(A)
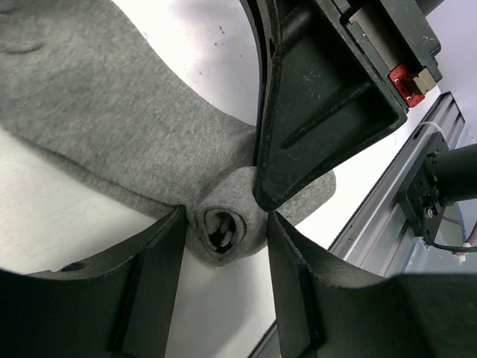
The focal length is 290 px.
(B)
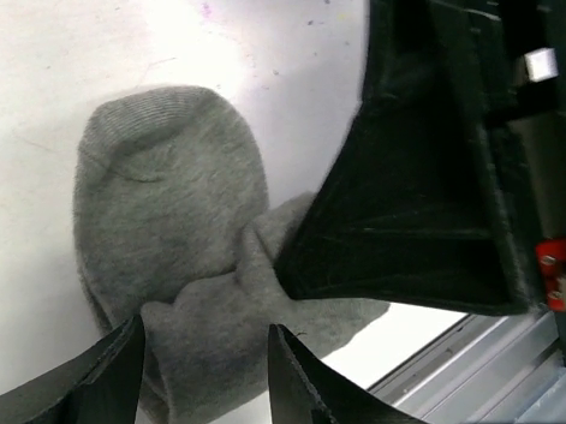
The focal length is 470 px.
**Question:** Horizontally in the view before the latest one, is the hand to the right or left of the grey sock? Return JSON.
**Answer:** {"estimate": "right"}

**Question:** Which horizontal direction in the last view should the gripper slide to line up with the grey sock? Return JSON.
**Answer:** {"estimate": "left"}

